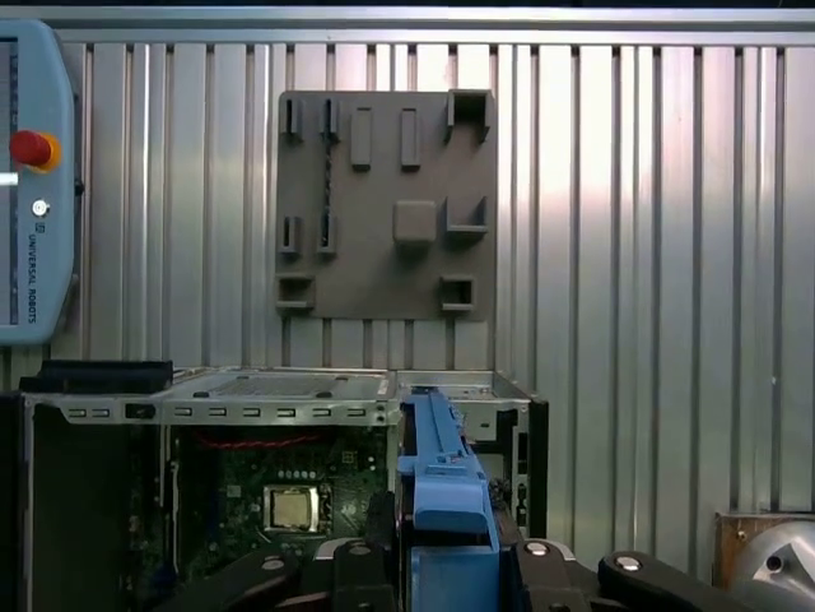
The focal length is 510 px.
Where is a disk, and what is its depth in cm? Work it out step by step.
Location: (439, 478)
Edge pixels: (402, 501), (490, 497)
Apparent span = sqrt((490 - 402)^2 + (501 - 497)^2) = 88 px
Physical span: about 2.4 cm
Depth = focal length * physical span / apparent span = 510 * 2.4 / 88 = 13.9 cm
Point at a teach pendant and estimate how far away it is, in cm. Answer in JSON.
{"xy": [32, 179], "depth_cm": 45.0}
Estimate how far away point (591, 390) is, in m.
0.487
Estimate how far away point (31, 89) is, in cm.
45.0
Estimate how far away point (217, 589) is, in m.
0.095
